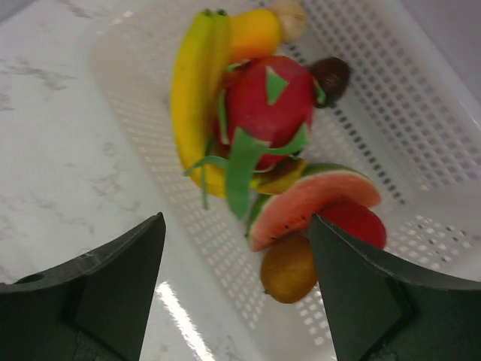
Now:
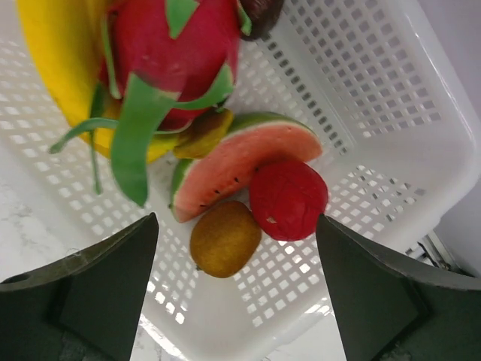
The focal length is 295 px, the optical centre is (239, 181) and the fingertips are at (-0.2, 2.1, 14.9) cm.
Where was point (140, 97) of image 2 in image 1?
[243, 143]
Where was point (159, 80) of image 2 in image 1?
[257, 133]
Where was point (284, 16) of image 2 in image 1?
[349, 90]
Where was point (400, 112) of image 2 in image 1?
[454, 167]
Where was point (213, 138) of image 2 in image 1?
[289, 179]
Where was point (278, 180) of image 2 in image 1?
[342, 218]
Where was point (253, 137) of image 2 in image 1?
[321, 182]
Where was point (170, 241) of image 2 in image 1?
[244, 265]
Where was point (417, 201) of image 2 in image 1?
[474, 245]
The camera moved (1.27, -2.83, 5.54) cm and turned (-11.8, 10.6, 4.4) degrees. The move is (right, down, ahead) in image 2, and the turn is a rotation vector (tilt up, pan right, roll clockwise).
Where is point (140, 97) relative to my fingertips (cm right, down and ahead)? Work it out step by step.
Same point in image 1: (243, 143)
Lens distortion: small
Without the rotation = (243, 143) rotated by (11.8, -10.6, -4.4) degrees = (181, 79)
Shift in x = 181 - 140 = 41 px
Pixels from centre = 181 - 239 = -58 px
Depth = (focal length · move right - pixels from centre · move ahead) / shift = (295 · 1.27 - (-58) · 5.54) / 41 = (374.65 - (-321.32)) / 41 = 695.97 / 41 = 17.0 cm
Right of the camera = (x - centre x) · depth / focal length = (140 - 239) · 17.0 / 295 = -5.7 cm
Down from the camera = (y - centre y) · depth / focal length = (97 - 181) · 17.0 / 295 = -4.8 cm
From the fingertips = (right, down, depth) - fingertips = (-5.7, -4.8, 17.0) - (-0.2, 2.1, 14.9) = (-5.5, -6.9, 2.1) cm
Would the fingertips close on that exact spot? no
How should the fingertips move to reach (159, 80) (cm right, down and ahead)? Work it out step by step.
Same point in image 1: (257, 133)
Lens distortion: small
Without the rotation = (257, 133) rotated by (11.8, -10.6, -4.4) degrees = (195, 68)
Shift in x = 195 - 159 = 36 px
Pixels from centre = 195 - 239 = -44 px
Depth = (focal length · move right - pixels from centre · move ahead) / shift = (295 · 1.27 - (-44) · 5.54) / 36 = (374.65 - (-243.76)) / 36 = 618.41 / 36 = 17.2 cm
Right of the camera = (x - centre x) · depth / focal length = (159 - 239) · 17.2 / 295 = -4.7 cm
Down from the camera = (y - centre y) · depth / focal length = (80 - 181) · 17.2 / 295 = -5.9 cm
From the fingertips = (right, down, depth) - fingertips = (-4.7, -5.9, 17.2) - (-0.2, 2.1, 14.9) = (-4.5, -8.0, 2.3) cm
Would the fingertips close on that exact spot? no
